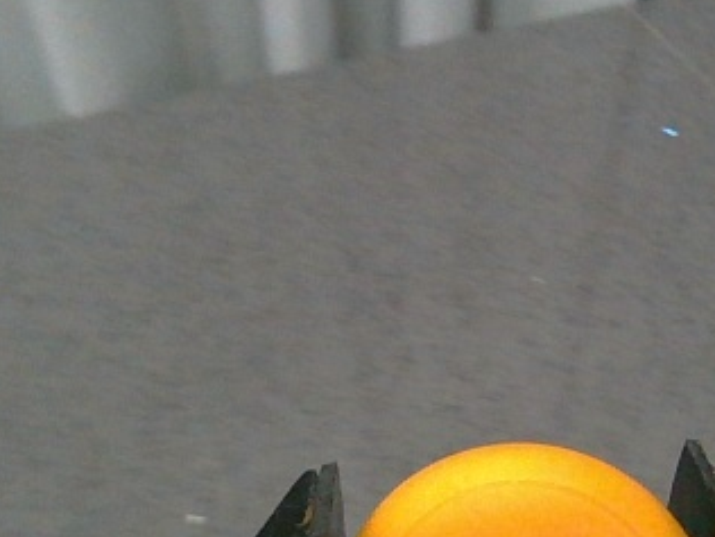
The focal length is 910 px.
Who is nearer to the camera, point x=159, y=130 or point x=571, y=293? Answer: point x=571, y=293
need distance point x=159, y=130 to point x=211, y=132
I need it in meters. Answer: 0.028 meters
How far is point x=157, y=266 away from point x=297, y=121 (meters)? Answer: 0.125 meters
